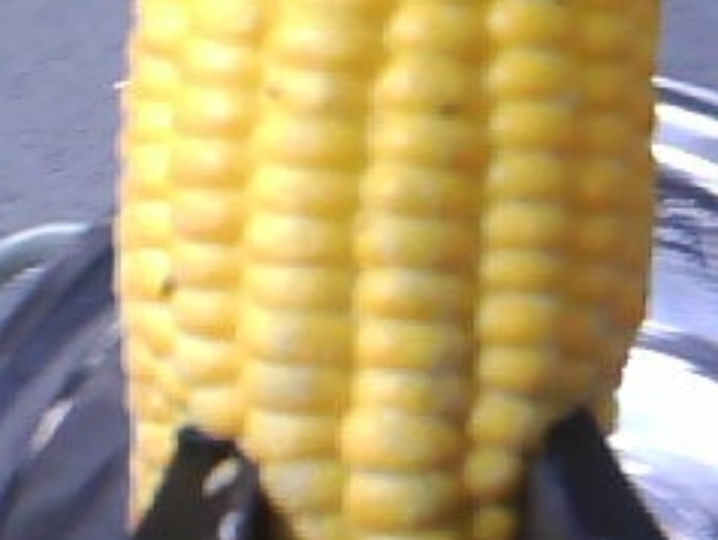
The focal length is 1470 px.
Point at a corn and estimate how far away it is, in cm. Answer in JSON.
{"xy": [384, 227], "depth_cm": 9.6}
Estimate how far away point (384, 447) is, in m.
0.095
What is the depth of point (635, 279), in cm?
10.4
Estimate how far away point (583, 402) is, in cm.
9.9
